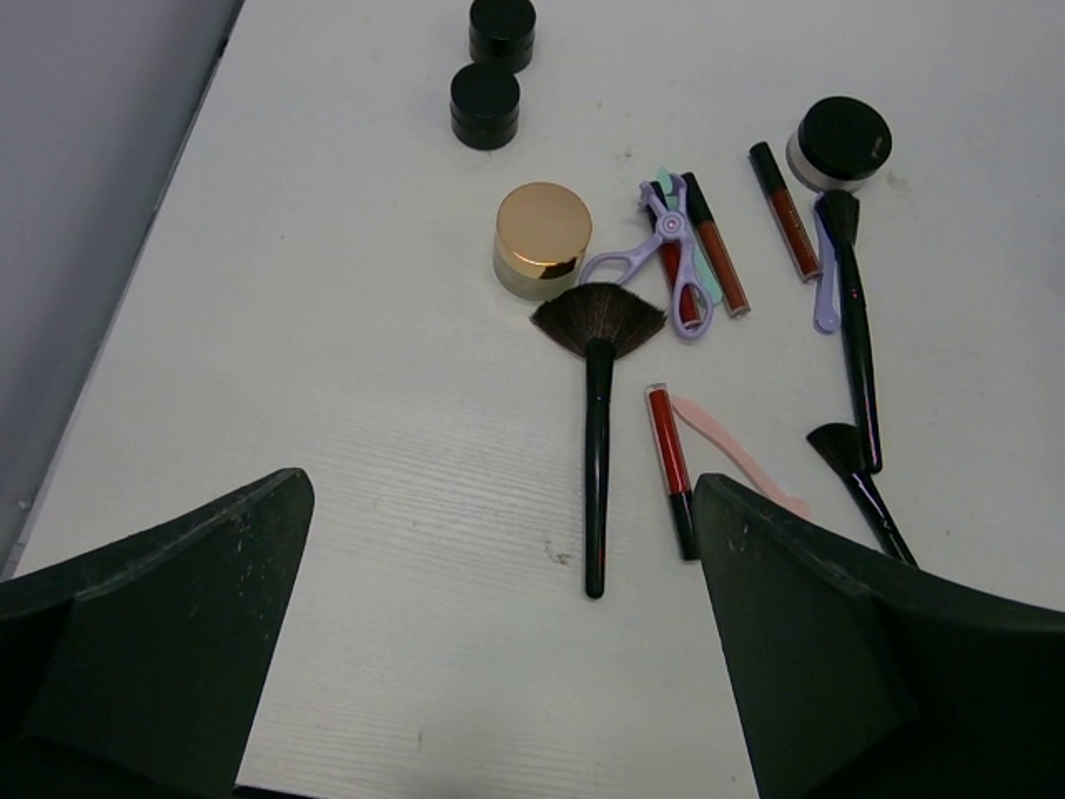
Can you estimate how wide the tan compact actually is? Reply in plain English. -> The physical width of the tan compact comes out to 0.051 metres.
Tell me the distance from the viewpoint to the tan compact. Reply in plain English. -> The camera depth at the tan compact is 0.369 metres.
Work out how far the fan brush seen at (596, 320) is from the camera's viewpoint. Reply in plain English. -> From where the picture was taken, the fan brush seen at (596, 320) is about 0.394 metres away.
